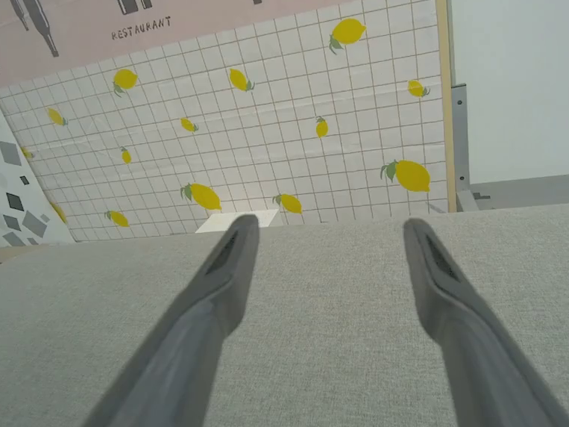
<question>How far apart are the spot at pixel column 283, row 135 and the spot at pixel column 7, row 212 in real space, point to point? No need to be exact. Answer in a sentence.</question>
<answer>My estimate is 1.13 m.</answer>
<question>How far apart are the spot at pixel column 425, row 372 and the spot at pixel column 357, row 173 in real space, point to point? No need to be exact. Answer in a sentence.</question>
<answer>My estimate is 0.73 m.</answer>
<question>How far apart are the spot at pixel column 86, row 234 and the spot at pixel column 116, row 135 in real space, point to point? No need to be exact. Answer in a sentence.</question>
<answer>My estimate is 0.44 m.</answer>
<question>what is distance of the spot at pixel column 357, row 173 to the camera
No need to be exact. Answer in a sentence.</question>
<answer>I'd say 0.93 m.</answer>
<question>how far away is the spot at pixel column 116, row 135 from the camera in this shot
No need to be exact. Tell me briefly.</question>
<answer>Somewhere near 1.09 m.</answer>
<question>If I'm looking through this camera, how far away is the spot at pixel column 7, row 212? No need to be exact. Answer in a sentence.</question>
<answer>The depth is 1.42 m.</answer>
